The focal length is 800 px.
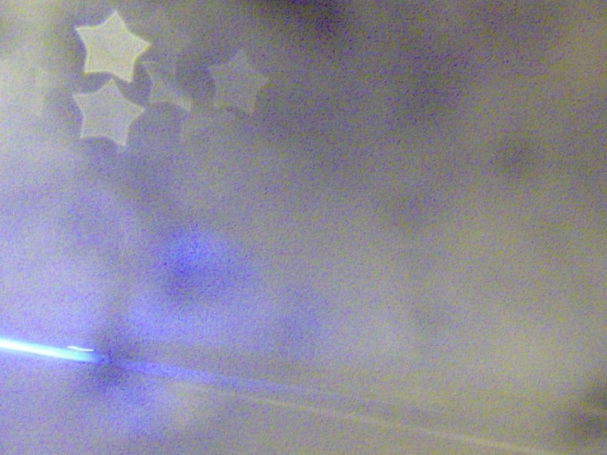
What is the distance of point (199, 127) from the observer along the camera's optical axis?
41.6 feet

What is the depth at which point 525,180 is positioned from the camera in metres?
7.89

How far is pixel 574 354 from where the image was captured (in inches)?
281

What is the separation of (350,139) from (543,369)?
3.91 meters

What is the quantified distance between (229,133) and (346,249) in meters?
2.93

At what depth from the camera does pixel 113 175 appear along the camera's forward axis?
593 inches

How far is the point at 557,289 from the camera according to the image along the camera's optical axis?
295 inches

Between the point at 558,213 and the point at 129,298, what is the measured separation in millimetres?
8968

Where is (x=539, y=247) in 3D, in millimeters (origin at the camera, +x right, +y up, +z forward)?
(2340, -198, 7716)

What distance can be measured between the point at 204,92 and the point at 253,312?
3.25 meters

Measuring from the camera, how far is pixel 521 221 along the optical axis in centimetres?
788

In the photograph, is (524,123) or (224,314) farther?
(224,314)

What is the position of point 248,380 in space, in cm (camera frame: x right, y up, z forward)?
(-71, -205, 1138)

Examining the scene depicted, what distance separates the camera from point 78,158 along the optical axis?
53.0 ft

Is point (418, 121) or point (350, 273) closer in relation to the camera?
point (418, 121)

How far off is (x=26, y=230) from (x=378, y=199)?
18.3 meters

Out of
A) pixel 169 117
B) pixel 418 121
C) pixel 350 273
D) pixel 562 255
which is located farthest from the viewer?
pixel 169 117

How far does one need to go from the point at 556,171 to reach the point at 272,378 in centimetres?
513

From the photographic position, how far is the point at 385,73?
30.5 feet

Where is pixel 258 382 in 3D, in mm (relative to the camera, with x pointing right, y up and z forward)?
(-574, -2063, 11294)

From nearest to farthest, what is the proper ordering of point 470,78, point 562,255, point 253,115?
point 562,255
point 470,78
point 253,115

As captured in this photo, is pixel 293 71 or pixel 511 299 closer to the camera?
pixel 511 299

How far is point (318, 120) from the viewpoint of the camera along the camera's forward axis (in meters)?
10.4
